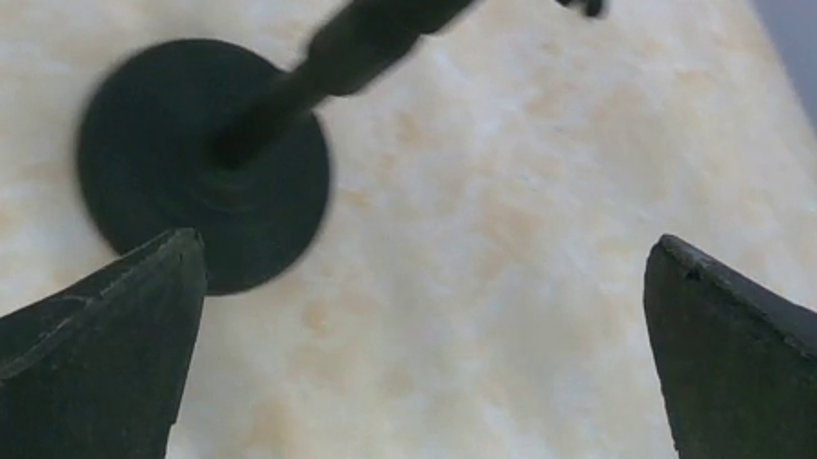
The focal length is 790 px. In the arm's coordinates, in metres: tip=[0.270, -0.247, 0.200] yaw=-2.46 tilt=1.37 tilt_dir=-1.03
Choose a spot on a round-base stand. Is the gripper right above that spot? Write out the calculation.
Round-base stand: pixel (181, 88)
Going straight down, the gripper lands at: (132, 389)
Offset right in the picture ≈ -0.004 m
Offset up in the picture ≈ 0.117 m
Picture right, in the arm's axes = (cos(yaw), sin(yaw)) = (cos(-2.46), sin(-2.46)) = (-0.777, -0.630)
Picture up, in the arm's axes = (-sin(yaw), cos(yaw)) = (0.630, -0.777)
Move = offset right × picture right + offset up × picture up = -0.004 × (-0.777, -0.630) + 0.117 × (0.630, -0.777) = (0.077, -0.088) m
Target = tip + move = (0.270, -0.247) + (0.077, -0.088) = (0.347, -0.335) m
Distance to move = √(0.077² + (-0.088)²) = 0.117 m
Lined up (within 0.02 m)? 0.117 ≥ 0.02, so no
